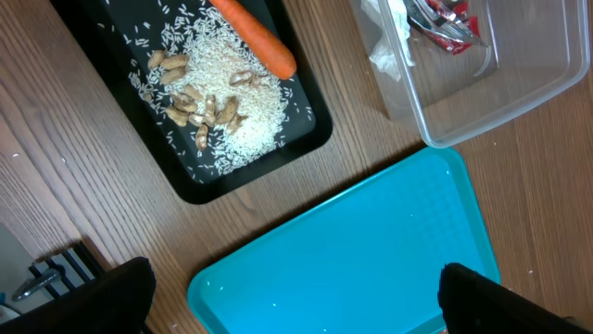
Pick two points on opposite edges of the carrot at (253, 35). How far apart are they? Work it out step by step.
Real size ≈ 2.4 cm
Edges: (246, 43), (263, 26)
Size in the image = √((263 − 246)² + (43 − 26)²) = 24 px
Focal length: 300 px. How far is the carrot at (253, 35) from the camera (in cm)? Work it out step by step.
Depth = focal length × real size / size in the image = 300 × 2.4 / 24 = 30.0 cm
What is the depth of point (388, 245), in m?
0.433
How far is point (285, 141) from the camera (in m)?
0.364
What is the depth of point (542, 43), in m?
0.322
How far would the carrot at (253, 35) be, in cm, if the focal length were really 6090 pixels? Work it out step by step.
Depth = focal length × real size / size in the image = 6090 × 2.4 / 24 = 609.0 cm
